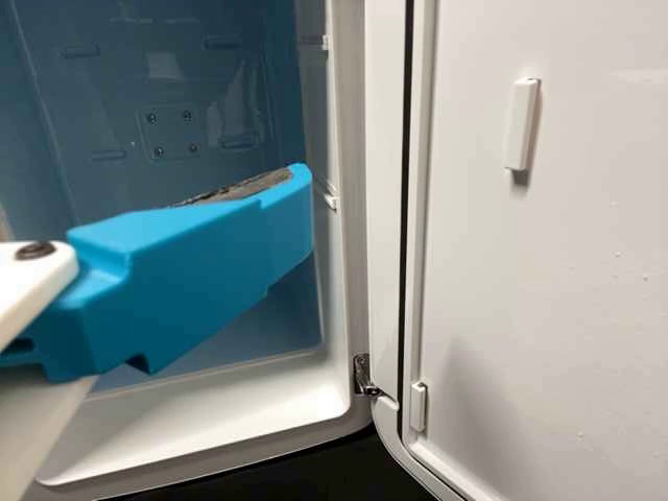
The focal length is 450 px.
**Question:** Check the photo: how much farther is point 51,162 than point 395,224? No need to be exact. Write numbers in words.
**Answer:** Fourteen centimetres

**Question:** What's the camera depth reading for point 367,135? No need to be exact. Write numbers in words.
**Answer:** Twenty-four centimetres

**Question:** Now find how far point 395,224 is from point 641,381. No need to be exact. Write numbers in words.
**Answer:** Thirteen centimetres

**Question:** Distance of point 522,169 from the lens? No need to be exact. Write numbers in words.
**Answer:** Nineteen centimetres

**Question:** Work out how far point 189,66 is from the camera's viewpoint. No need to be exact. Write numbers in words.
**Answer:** Forty centimetres

